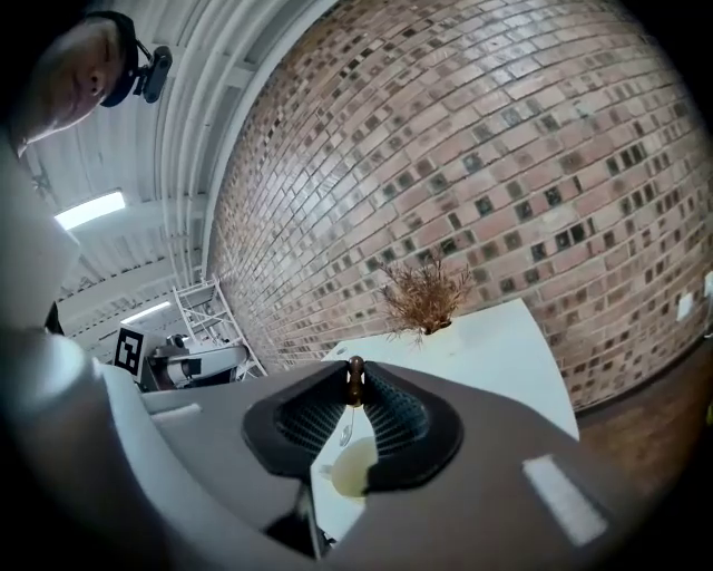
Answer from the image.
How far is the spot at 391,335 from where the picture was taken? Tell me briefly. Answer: I'd say 656 millimetres.
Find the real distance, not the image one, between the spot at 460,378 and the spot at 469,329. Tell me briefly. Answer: The distance is about 176 millimetres.
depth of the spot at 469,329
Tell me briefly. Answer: Roughly 415 millimetres from the viewpoint.
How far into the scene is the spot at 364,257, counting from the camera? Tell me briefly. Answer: 632 millimetres.
